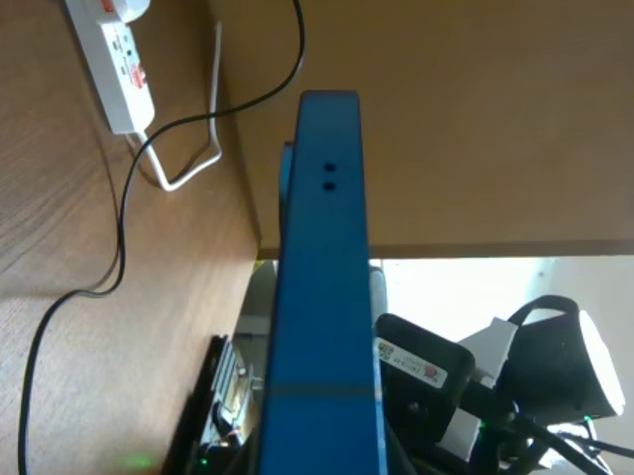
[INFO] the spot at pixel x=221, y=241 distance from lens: 30.3 inches
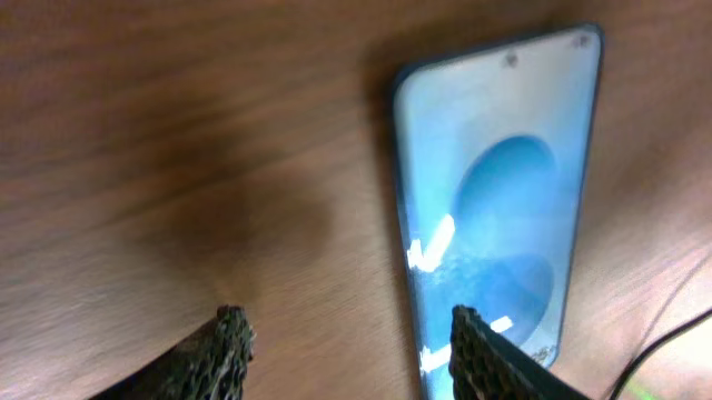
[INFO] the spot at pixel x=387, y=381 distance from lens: 5.7 inches
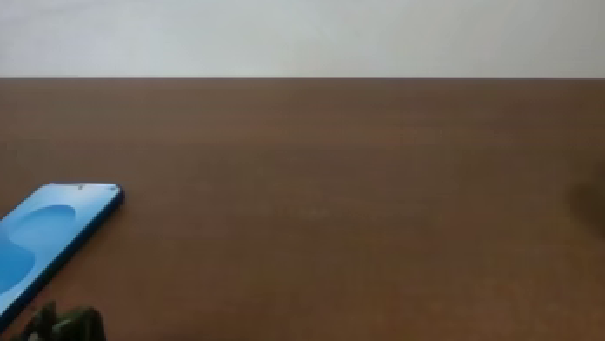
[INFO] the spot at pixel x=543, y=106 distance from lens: 20.8 inches
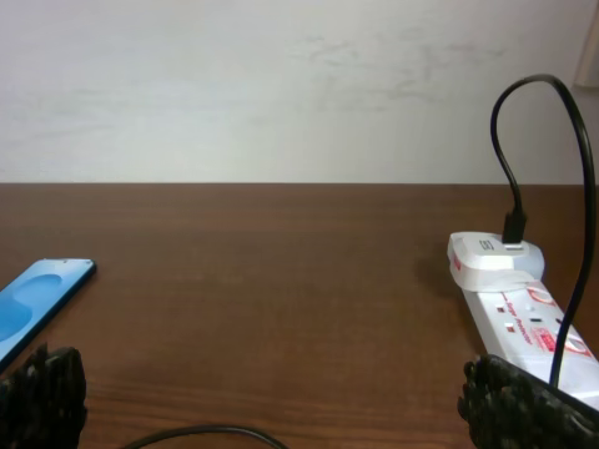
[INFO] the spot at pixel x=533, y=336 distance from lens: 12.1 inches
